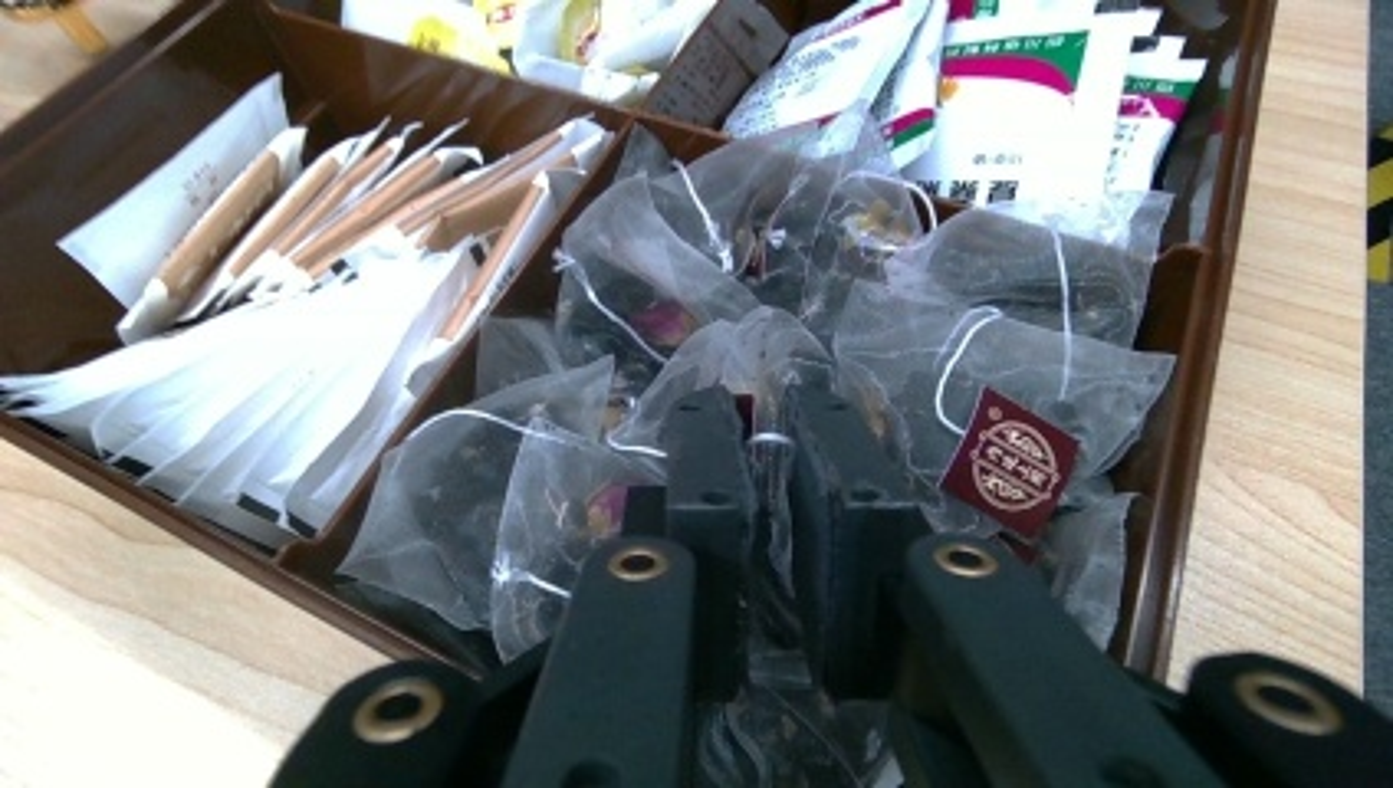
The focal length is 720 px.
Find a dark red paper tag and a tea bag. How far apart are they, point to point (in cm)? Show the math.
Dark red paper tag: at (1006, 461), depth ≈ 12.2 cm
Tea bag: at (747, 369), depth ≈ 11.3 cm
Offset in the image plane ≈ 4.8 cm
Depth offset = 12.2 − 11.3 = 0.9 cm
Total distance = √(offset in the image plane² + depth offset²) = √(4.8² + 0.9²) = 4.9 cm
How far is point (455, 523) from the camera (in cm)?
12.2
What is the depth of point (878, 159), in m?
0.161
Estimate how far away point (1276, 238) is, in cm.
21.1
